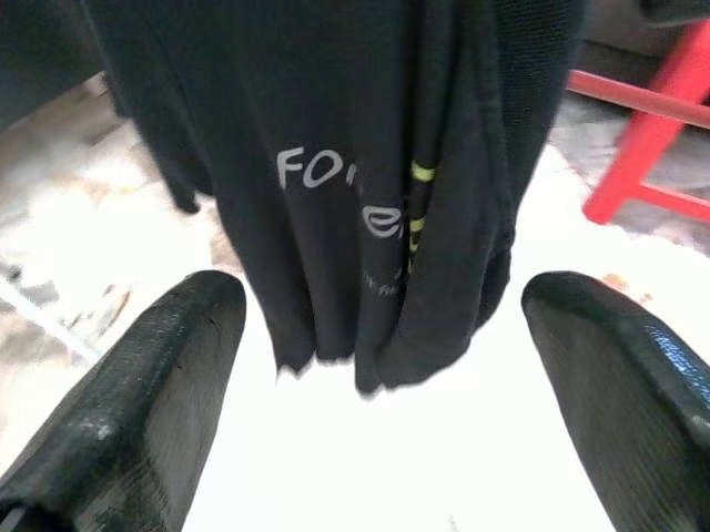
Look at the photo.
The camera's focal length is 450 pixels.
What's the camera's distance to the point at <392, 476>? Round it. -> 77 centimetres
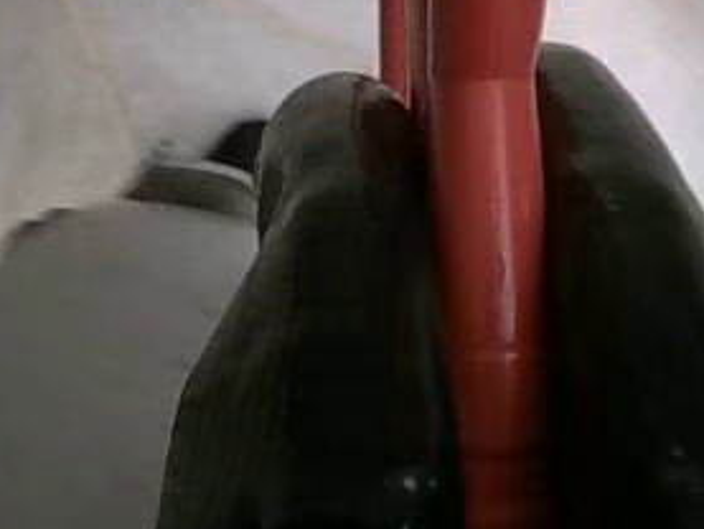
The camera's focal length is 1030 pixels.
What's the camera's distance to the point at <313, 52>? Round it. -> 60 centimetres
